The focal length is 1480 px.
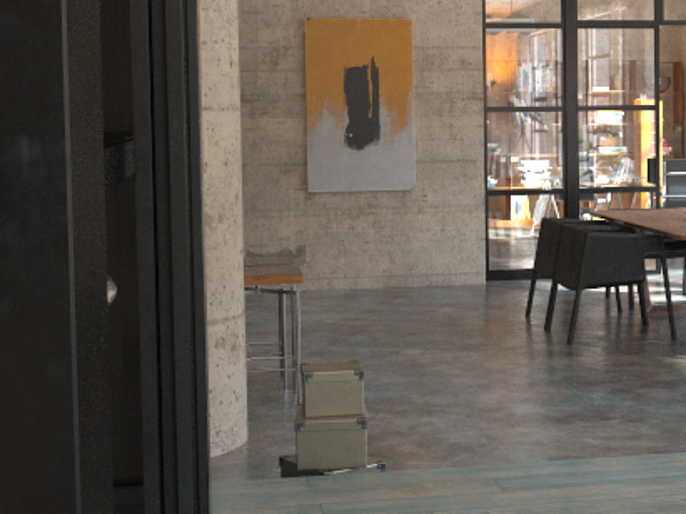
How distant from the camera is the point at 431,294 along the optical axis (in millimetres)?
12490

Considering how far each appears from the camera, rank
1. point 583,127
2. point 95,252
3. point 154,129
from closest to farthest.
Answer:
point 95,252, point 154,129, point 583,127

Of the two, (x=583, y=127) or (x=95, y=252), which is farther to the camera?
(x=583, y=127)

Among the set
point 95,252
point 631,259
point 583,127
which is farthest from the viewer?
point 583,127

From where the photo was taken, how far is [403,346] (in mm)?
9763

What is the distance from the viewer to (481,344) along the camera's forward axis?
973 cm

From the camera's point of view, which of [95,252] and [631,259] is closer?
[95,252]

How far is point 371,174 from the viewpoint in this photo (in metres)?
13.0

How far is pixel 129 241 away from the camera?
222 centimetres

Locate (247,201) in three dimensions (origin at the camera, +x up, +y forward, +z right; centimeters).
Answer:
(48, 1292, -80)

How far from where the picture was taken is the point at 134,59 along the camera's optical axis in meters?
1.21

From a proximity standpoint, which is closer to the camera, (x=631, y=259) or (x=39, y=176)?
(x=39, y=176)

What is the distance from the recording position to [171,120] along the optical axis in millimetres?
1213

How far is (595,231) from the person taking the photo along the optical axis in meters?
10.2

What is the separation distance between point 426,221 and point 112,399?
1089 cm

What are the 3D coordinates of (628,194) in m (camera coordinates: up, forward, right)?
(0.57, 13.43, 2.62)

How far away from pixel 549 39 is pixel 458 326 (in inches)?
148

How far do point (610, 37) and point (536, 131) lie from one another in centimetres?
110

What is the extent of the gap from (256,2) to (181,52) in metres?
11.7

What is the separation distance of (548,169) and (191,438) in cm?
1231

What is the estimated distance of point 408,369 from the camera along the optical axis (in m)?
8.87

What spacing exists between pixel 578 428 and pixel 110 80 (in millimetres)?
5209

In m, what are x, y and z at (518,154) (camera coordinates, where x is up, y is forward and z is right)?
(0.93, 13.31, 1.58)
